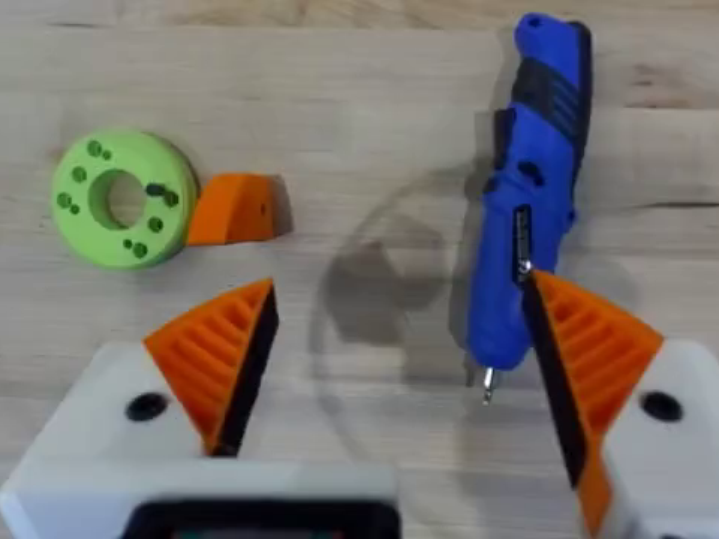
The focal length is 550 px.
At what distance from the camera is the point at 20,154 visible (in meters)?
0.375

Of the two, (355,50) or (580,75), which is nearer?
(580,75)

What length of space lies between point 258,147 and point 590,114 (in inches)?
8.29

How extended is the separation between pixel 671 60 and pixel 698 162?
0.064m

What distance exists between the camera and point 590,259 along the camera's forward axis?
339mm

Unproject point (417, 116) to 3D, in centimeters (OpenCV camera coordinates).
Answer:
(3.7, -9.7, 34.3)

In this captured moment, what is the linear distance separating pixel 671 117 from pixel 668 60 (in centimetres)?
3.4

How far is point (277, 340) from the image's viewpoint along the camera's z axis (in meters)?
0.365

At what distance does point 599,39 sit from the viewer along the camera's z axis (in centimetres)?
32.6

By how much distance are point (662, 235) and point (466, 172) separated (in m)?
0.128

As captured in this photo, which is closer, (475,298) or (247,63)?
(475,298)

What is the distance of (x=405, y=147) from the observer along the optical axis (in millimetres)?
346

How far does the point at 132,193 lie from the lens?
368 mm

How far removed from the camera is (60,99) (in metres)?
0.369

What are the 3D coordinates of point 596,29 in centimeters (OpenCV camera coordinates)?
(14.5, -14.7, 32.6)

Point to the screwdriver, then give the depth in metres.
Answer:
[531, 178], 0.301 metres

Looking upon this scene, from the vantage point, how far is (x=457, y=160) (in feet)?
1.124
